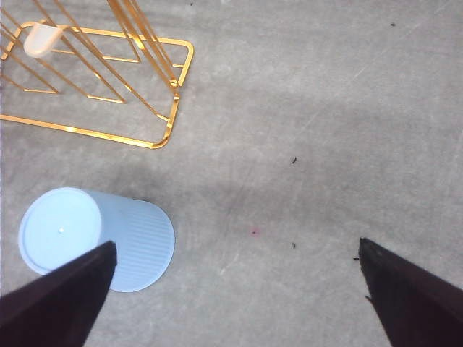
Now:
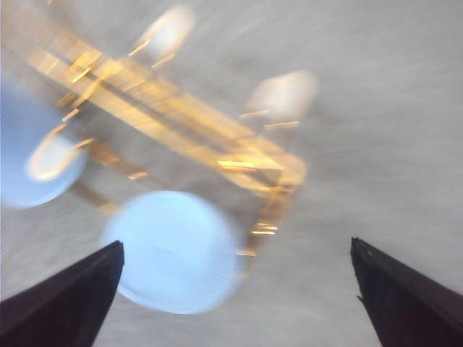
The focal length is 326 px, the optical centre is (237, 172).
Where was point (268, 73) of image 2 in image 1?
out of view
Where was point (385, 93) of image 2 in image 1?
out of view
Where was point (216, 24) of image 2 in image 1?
out of view
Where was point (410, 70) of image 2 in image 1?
out of view
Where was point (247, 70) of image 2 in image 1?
out of view
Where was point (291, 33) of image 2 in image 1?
out of view
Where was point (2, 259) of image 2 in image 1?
out of view
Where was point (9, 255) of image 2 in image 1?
out of view
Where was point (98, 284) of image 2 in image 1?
on the gripper
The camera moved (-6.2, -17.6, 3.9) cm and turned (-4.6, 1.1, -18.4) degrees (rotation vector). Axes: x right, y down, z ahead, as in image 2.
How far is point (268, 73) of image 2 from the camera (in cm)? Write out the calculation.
In image 1: out of view, so can't triangulate
Estimated depth ≈ 34.0 cm
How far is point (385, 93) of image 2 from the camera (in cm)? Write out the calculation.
In image 1: out of view, so can't triangulate
Estimated depth ≈ 33.3 cm
